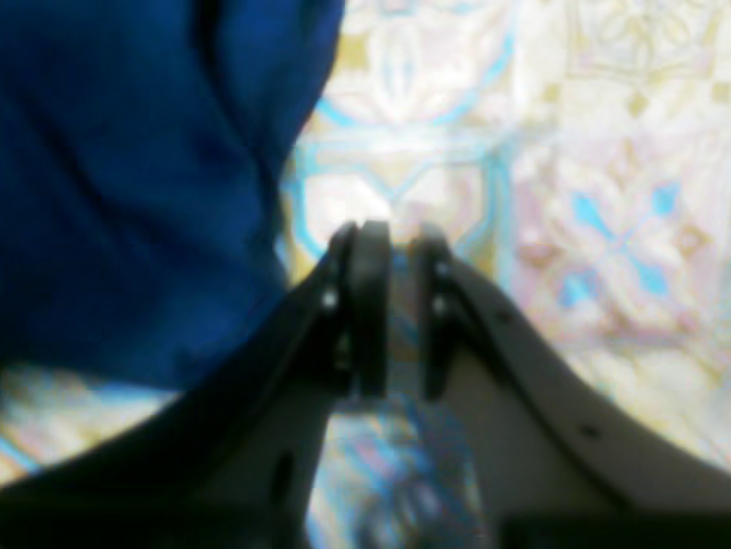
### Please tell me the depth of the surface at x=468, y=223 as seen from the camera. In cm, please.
16 centimeters

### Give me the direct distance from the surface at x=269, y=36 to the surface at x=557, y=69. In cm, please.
10 centimeters

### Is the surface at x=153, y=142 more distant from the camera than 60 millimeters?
yes

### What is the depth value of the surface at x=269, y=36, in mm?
140 millimeters

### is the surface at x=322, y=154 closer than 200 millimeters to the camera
yes

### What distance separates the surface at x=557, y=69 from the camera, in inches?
6 inches

